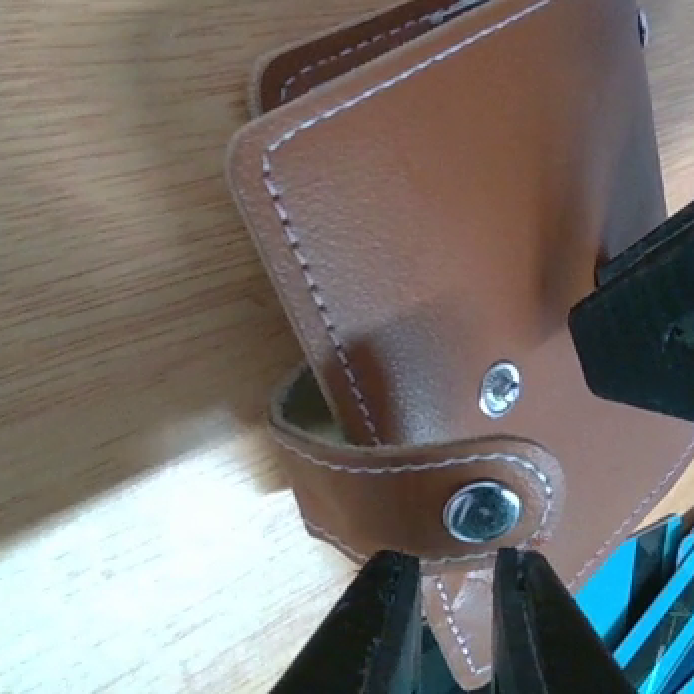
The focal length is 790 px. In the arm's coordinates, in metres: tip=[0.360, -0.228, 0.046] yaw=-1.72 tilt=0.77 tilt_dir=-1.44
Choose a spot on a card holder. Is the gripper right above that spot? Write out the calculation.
Card holder: pixel (444, 161)
Spot straight below the gripper: (432, 576)
Offset right in the image ≈ 0.013 m
Offset up in the image ≈ 0.049 m
Image right, in the arm's axes = (cos(yaw), sin(yaw)) = (cos(-1.72), sin(-1.72)) = (-0.149, -0.989)
Image up, in the arm's axes = (-sin(yaw), cos(yaw)) = (0.989, -0.149)
Move = offset right · image right + offset up · image up = 0.013 · (-0.149, -0.989) + 0.049 · (0.989, -0.149) = (0.047, -0.020) m
Target = tip + move = (0.360, -0.228) + (0.047, -0.020) = (0.407, -0.248) m
Length of the move = √(0.047² + (-0.020)²) = 0.051 m
Lined up (within 0.02 m)? 0.051 ≥ 0.02, so no
